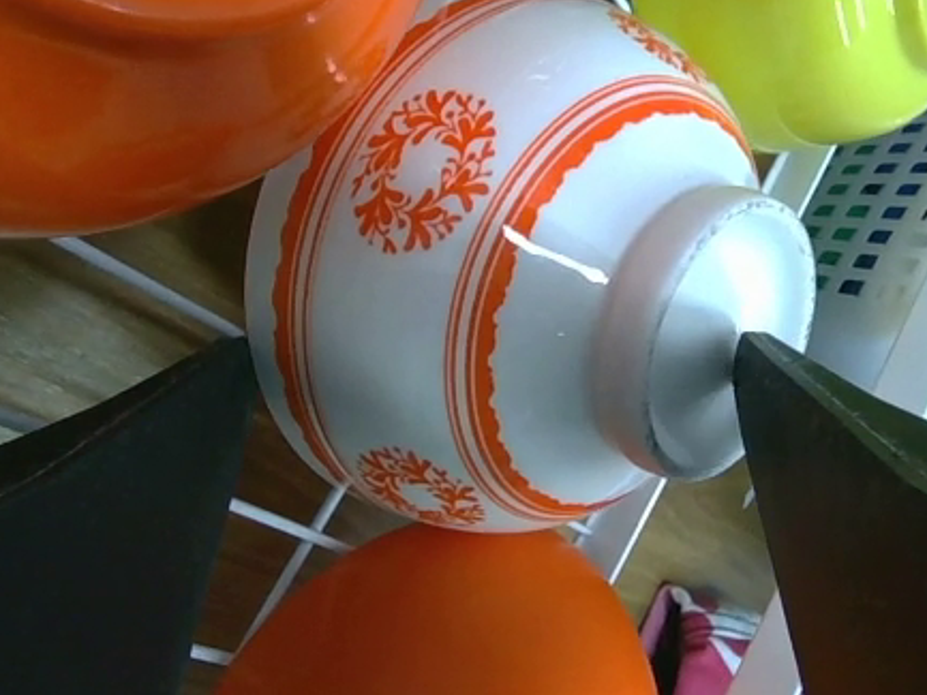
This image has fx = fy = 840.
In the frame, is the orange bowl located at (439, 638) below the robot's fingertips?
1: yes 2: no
1: yes
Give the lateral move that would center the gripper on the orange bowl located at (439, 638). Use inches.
left: 0.4 inches
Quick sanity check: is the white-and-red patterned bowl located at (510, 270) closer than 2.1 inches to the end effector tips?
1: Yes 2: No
1: Yes
